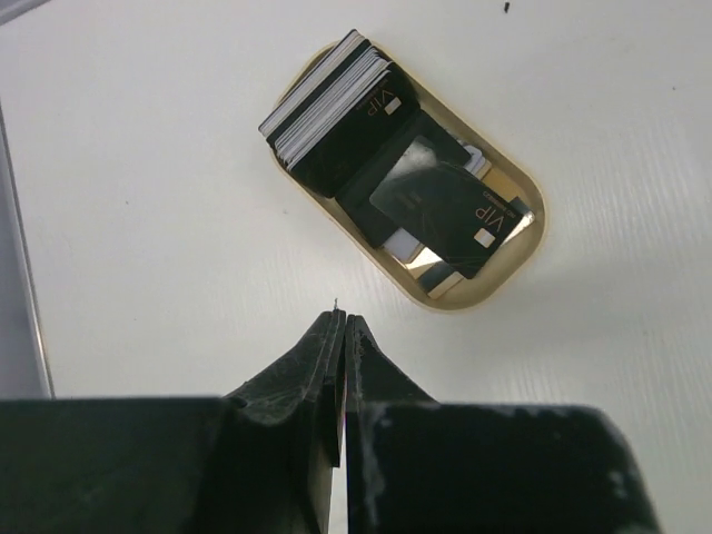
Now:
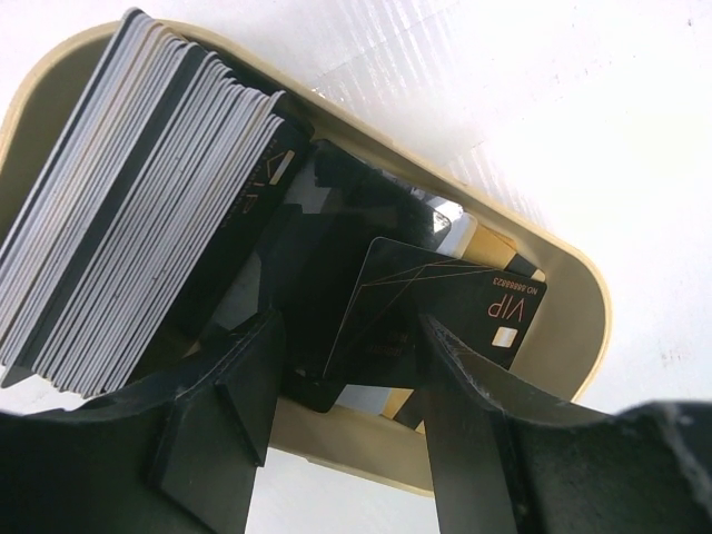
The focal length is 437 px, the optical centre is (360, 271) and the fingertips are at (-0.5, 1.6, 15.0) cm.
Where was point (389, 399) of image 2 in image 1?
[415, 254]
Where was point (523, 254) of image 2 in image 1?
[522, 199]
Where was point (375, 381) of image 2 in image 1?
[398, 219]
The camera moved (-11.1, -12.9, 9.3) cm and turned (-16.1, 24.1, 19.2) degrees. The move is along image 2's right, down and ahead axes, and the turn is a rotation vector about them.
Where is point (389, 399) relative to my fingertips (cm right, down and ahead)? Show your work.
Match in image 1: (415, 254)
Lens distortion: small
With the camera's turn undone = (415, 254) rotated by (16.1, -24.1, -19.2) degrees = (195, 137)
Disparity in y = 137 - 399 = -262 px
Pixels from centre = 137 - 271 = -134 px
Depth = (focal length * move down - pixels from centre * move ahead) / disparity = (437 * (-12.9) - (-134) * 9.3) / (-262) = (-5637.3 - (-1246.2)) / (-262) = -4391.1 / (-262) = 16.8 cm
Right of the camera = (x - centre x) * depth / focal length = (389 - 360) * 16.8 / 437 = 1.1 cm
Down from the camera = (y - centre y) * depth / focal length = (399 - 271) * 16.8 / 437 = 4.9 cm
Offset = (right, down, depth) - fingertips = (1.1, 4.9, 16.8) - (-0.5, 1.6, 15.0) = (1.6, 3.3, 1.8) cm
If I closed now, would that point be between the fingertips? no
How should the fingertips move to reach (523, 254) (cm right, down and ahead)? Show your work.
Match in image 1: (522, 199)
Lens distortion: small
With the camera's turn undone = (522, 199) rotated by (16.1, -24.1, -19.2) degrees = (284, 49)
Disparity in x = 284 - 523 = -239 px
Pixels from centre = 284 - 360 = -76 px
Depth = (focal length * move right - pixels from centre * move ahead) / disparity = (437 * (-11.1) - (-76) * 9.3) / (-239) = (-4850.7 - (-706.8)) / (-239) = -4143.9 / (-239) = 17.3 cm
Right of the camera = (x - centre x) * depth / focal length = (523 - 360) * 17.3 / 437 = 6.5 cm
Down from the camera = (y - centre y) * depth / focal length = (254 - 271) * 17.3 / 437 = -0.7 cm
Offset = (right, down, depth) - fingertips = (6.5, -0.7, 17.3) - (-0.5, 1.6, 15.0) = (7.0, -2.3, 2.3) cm
If I closed now, would that point be between the fingertips? no
